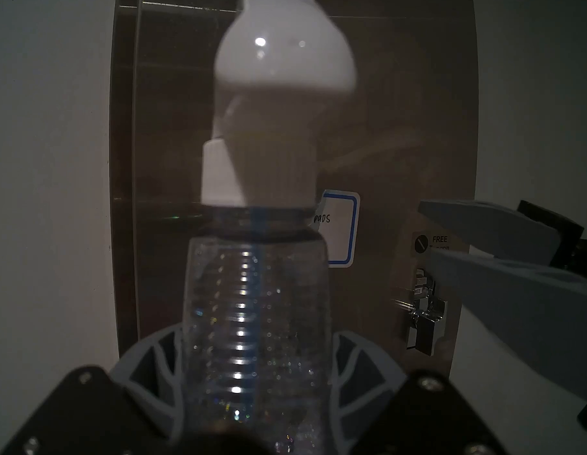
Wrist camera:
the spot at [43, 90] distance from lens	7.4 inches
farther target (the blue-bordered sticker located at [344, 226], the spot at [151, 194])	the blue-bordered sticker located at [344, 226]
the panel located at [406, 93] distance from viewpoint	10.1 inches
the spot at [143, 356] camera depth	3.5 inches
estimated depth of the spot at [27, 138]	7.3 inches
